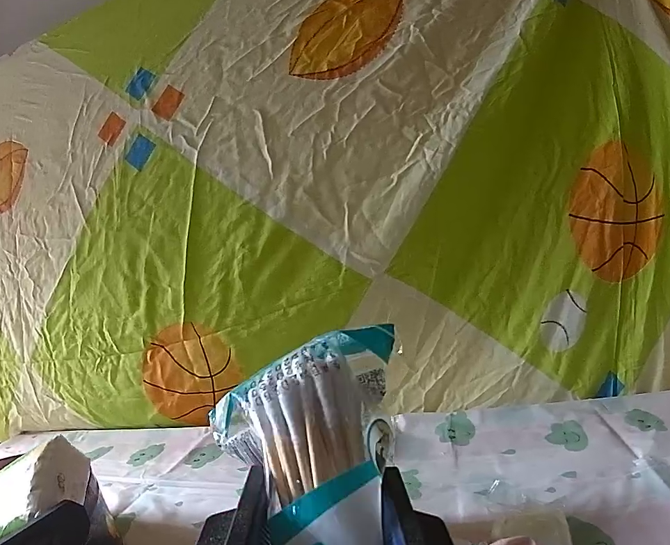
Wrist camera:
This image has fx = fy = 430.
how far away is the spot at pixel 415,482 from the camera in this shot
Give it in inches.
12.6

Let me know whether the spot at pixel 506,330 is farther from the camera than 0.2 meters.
yes

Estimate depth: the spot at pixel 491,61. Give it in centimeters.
42.1

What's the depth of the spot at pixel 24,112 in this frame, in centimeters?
52.6

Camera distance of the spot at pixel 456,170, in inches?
17.3

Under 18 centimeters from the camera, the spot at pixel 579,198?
no

